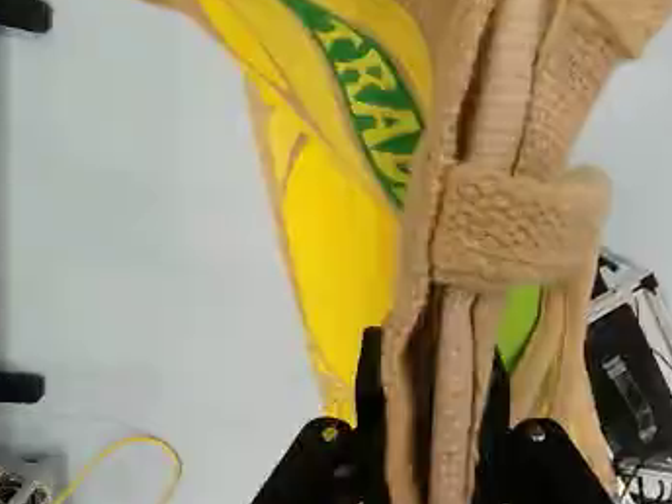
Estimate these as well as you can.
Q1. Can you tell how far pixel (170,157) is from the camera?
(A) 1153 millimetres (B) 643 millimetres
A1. (A) 1153 millimetres

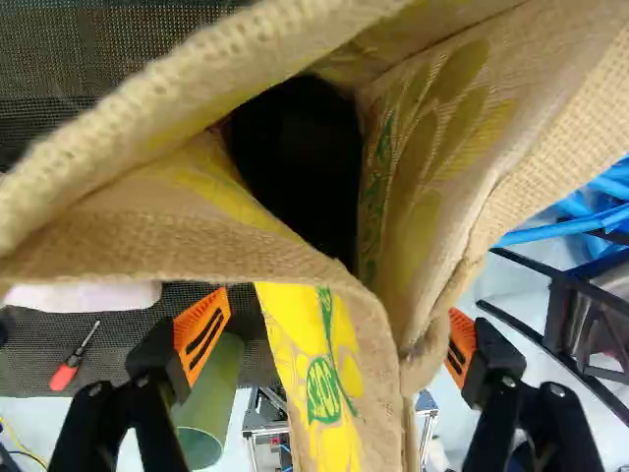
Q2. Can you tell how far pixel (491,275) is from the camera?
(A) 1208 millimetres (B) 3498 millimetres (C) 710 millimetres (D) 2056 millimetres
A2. (A) 1208 millimetres

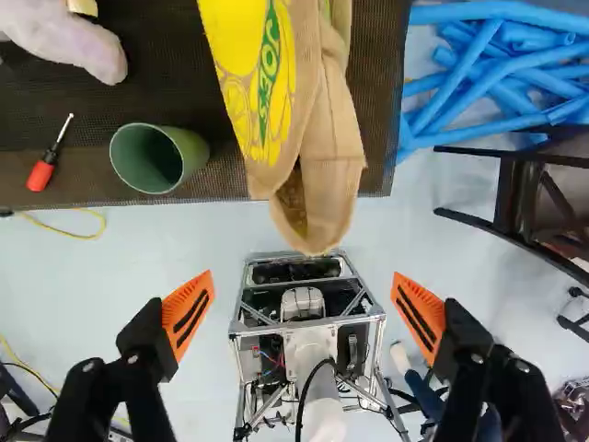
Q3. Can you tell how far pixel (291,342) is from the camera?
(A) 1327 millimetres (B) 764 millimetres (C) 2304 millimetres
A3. (B) 764 millimetres

